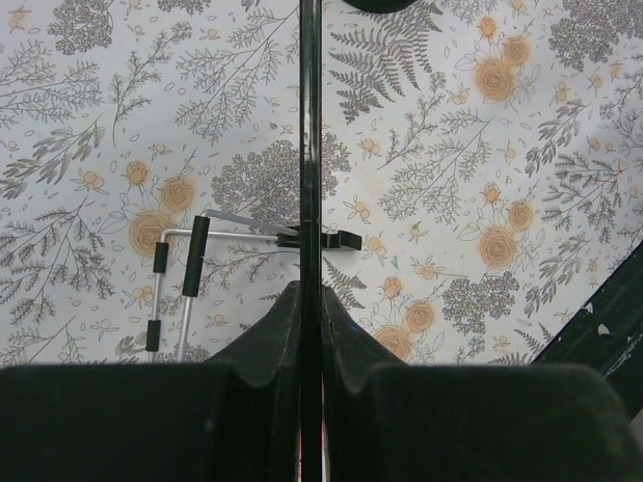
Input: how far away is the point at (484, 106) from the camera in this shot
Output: 41.2 cm
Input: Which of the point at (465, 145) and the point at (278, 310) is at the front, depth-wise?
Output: the point at (278, 310)
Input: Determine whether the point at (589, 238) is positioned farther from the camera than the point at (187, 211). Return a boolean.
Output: true
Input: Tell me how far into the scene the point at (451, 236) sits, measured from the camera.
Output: 39.7 cm
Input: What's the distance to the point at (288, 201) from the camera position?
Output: 37.2 cm
